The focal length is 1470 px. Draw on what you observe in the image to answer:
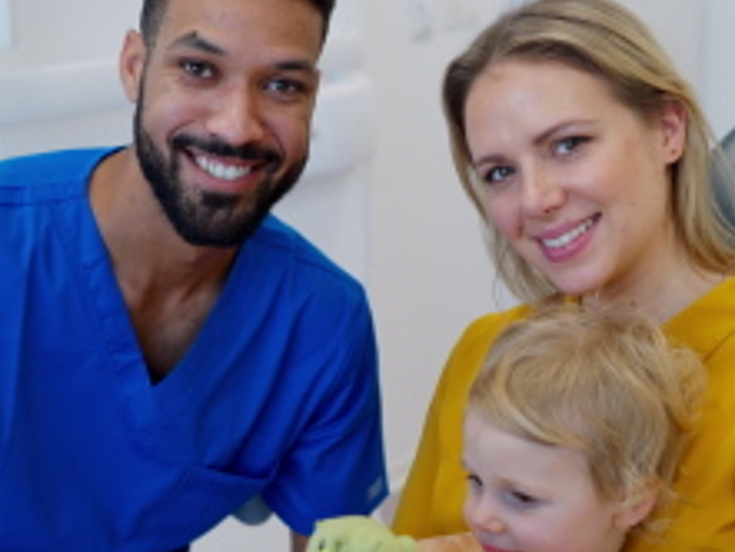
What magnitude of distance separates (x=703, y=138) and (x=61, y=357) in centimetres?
60

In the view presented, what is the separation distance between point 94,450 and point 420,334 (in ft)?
6.24

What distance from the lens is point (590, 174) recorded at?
1190 millimetres

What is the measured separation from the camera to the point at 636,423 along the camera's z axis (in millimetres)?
1049

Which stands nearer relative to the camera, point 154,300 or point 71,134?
point 154,300

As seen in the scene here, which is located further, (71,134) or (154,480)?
(71,134)

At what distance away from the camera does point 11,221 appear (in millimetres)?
1339

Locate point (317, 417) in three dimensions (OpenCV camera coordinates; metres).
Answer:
(-0.05, 0.14, 1.45)

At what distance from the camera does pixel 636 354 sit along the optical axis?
3.55ft

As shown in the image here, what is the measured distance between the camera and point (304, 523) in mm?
1466

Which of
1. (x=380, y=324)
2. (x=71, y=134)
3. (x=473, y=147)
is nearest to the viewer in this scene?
(x=473, y=147)

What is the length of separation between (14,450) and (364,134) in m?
1.11

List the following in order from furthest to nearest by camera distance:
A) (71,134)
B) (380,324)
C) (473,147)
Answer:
(380,324), (71,134), (473,147)

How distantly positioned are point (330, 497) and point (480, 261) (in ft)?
6.65

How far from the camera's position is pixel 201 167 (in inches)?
52.0

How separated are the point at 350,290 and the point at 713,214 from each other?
368mm

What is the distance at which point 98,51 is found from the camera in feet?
7.04

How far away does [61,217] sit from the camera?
1357 mm

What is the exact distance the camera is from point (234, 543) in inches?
94.4

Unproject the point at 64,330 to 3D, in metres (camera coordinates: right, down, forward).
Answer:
(-0.28, 0.05, 1.34)

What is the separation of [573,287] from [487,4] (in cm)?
218

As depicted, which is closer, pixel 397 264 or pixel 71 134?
pixel 71 134

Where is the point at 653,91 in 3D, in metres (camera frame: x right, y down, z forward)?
(0.24, -0.15, 1.22)
